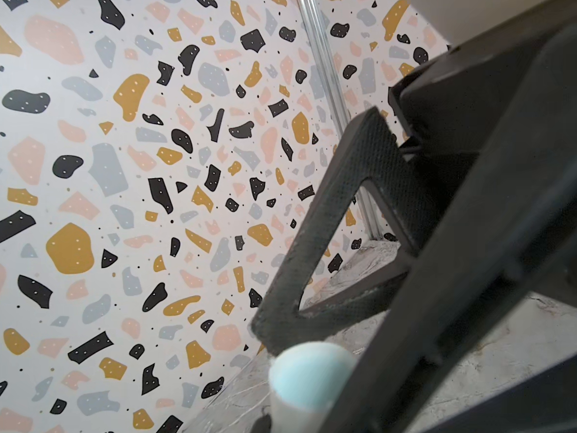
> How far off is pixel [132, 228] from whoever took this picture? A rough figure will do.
Its depth is about 550 mm.
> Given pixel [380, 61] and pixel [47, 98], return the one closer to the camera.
Pixel [47, 98], I think.
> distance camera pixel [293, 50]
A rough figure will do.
Maybe 766 mm.
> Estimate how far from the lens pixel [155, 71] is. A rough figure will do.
It's 583 mm away.
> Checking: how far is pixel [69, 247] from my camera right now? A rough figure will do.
Close to 498 mm.
